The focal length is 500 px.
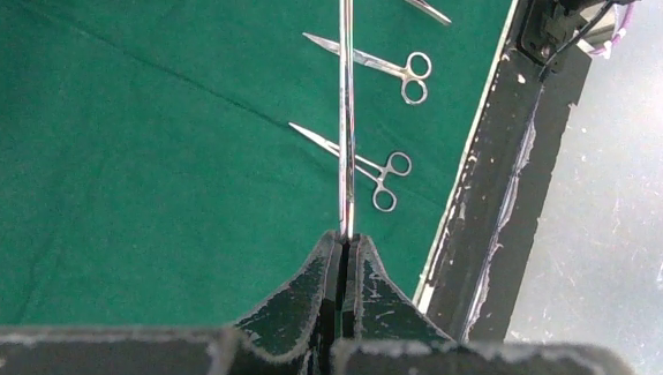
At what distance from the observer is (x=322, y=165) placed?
1.470ft

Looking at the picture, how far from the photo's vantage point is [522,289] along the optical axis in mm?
540

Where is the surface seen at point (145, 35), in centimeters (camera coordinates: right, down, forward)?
(-14.2, -11.7, 39.2)

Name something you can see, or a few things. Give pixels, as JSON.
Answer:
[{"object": "clamp", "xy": [347, 76]}]

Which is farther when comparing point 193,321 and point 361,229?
point 361,229

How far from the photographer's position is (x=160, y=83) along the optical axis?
396 millimetres

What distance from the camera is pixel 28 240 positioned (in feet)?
1.197

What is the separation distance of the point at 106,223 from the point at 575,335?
519 mm

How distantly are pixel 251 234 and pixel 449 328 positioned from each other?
22.9 centimetres

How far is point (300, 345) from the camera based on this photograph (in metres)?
0.068

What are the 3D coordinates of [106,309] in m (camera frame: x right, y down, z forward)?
(-0.167, 0.091, 0.384)

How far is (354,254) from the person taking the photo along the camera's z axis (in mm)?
120

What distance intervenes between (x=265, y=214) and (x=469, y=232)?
219 millimetres

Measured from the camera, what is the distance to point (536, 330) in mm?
549

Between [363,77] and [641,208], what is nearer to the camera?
[363,77]

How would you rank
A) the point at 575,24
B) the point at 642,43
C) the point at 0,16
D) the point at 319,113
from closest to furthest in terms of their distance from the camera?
1. the point at 0,16
2. the point at 319,113
3. the point at 575,24
4. the point at 642,43

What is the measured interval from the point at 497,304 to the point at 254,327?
494 mm

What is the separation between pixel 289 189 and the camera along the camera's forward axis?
1.435 ft
